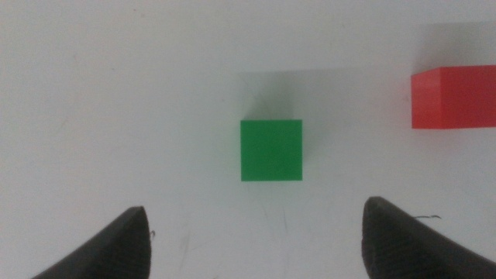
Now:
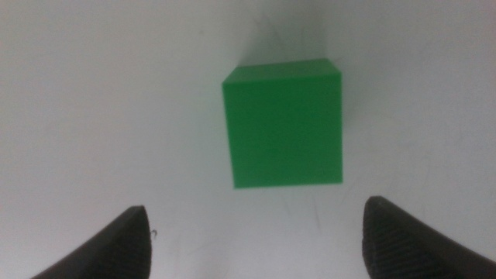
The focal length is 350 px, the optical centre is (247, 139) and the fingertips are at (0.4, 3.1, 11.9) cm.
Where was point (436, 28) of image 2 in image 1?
[352, 109]
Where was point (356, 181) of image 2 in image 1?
[310, 196]
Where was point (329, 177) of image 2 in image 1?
[296, 176]
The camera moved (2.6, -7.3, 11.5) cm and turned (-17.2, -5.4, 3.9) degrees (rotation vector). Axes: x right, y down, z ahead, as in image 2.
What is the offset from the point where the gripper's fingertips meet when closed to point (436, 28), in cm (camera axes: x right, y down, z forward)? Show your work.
Same point in image 1: (352, 109)
Lens distortion: small
With the camera's turn undone = (352, 109) rotated by (17.2, 5.4, -3.9) degrees = (393, -16)
Parallax in y = -16 - 28 = -44 px
Pixels from centre = -16 - 139 = -155 px
Depth = (focal length · move down - pixels from centre · move ahead) / parallax = (350 · (-7.3) - (-155) · 11.5) / (-44) = (-2555 - (-1782.5)) / (-44) = -772.5 / (-44) = 17.6 cm
Right of the camera = (x - centre x) · depth / focal length = (436 - 247) · 17.6 / 350 = 9.5 cm
Down from the camera = (y - centre y) · depth / focal length = (28 - 139) · 17.6 / 350 = -5.6 cm
From the fingertips = (right, down, depth) - fingertips = (9.5, -5.6, 17.6) - (0.4, 3.1, 11.9) = (9.1, -8.7, 5.7) cm
Between the fingers? no
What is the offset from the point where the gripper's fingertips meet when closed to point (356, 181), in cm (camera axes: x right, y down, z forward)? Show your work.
Same point in image 1: (310, 196)
Lens distortion: small
With the camera's turn undone = (310, 196) rotated by (17.2, 5.4, -3.9) degrees = (345, 85)
Parallax in y = 85 - 181 = -96 px
Pixels from centre = 85 - 139 = -54 px
Depth = (focal length · move down - pixels from centre · move ahead) / parallax = (350 · (-7.3) - (-54) · 11.5) / (-96) = (-2555 - (-621)) / (-96) = -1934 / (-96) = 20.1 cm
Right of the camera = (x - centre x) · depth / focal length = (356 - 247) · 20.1 / 350 = 6.3 cm
Down from the camera = (y - centre y) · depth / focal length = (181 - 139) · 20.1 / 350 = 2.4 cm
From the fingertips = (right, down, depth) - fingertips = (6.3, 2.4, 20.1) - (0.4, 3.1, 11.9) = (5.9, -0.7, 8.2) cm
Between the fingers? no
